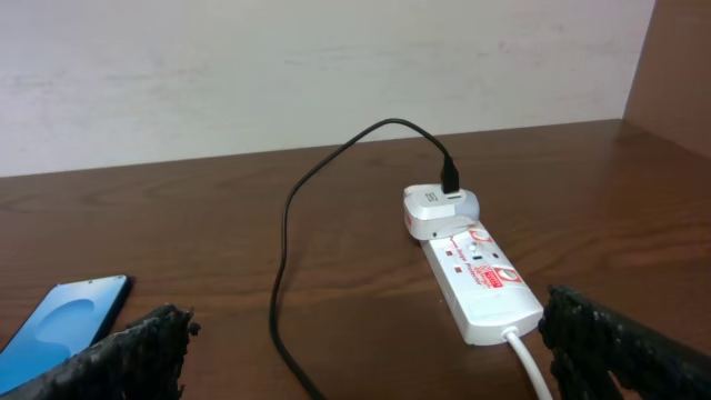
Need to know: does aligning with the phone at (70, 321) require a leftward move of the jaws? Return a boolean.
True

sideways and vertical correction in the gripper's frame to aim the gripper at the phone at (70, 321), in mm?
In gripper coordinates, pointing the fingers straight at the phone at (70, 321) calls for a shift of 242 millimeters left and 151 millimeters down.

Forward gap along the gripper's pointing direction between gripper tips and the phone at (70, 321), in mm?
In the pointing direction, the distance still to close between the jaws and the phone at (70, 321) is 160 millimeters.

